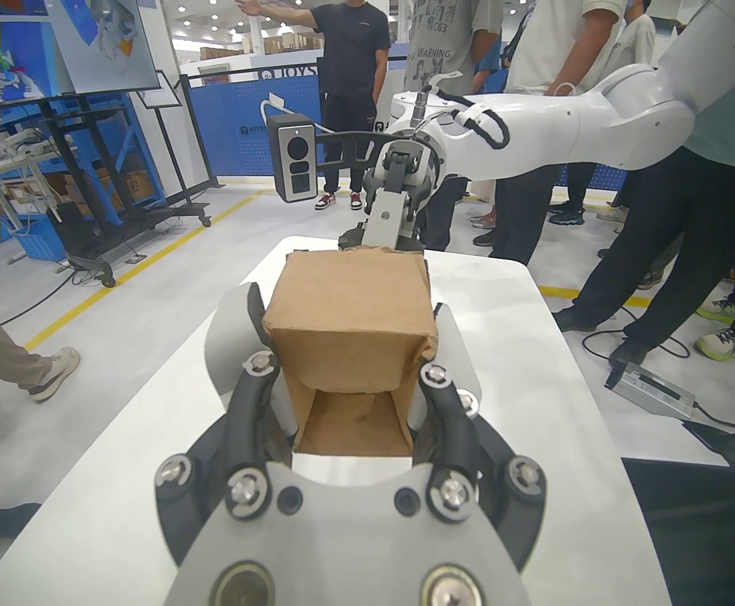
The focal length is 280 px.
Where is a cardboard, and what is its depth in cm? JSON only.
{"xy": [351, 325], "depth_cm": 9.5}
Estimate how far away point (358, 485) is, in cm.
27.3
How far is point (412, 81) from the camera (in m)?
1.199
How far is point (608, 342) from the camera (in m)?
1.215
